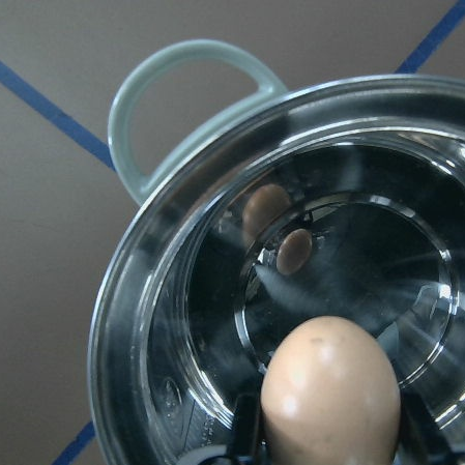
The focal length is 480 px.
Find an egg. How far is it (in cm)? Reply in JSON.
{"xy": [328, 387], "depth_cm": 13.3}
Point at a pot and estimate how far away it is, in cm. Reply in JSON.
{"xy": [453, 216], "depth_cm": 27.8}
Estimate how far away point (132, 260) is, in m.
0.181
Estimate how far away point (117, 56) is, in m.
0.286
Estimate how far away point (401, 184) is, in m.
0.272
